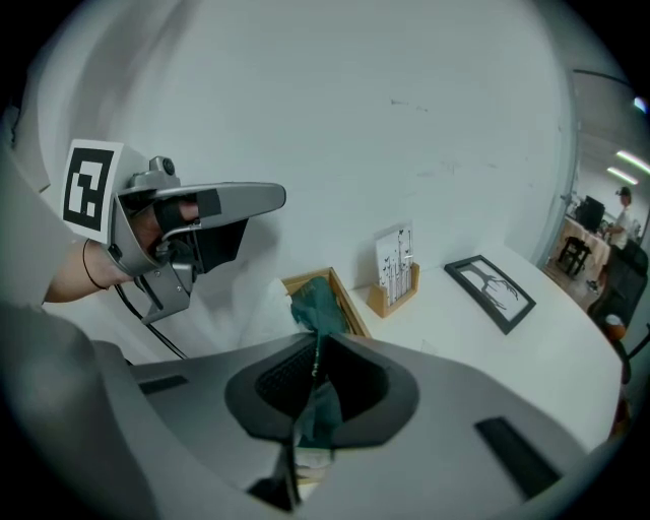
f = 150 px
Tell me how far into the scene the point at (267, 219) sits, measured from the camera. Report lengths in centimeters. A rough figure will do. -> 20cm
Need depth of the point at (257, 168) from the camera. Report lengths in centimeters. A rough figure will do. -> 17cm
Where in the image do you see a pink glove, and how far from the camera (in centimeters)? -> Not in view
Give the pixel coordinates of any box. -> (351, 308)
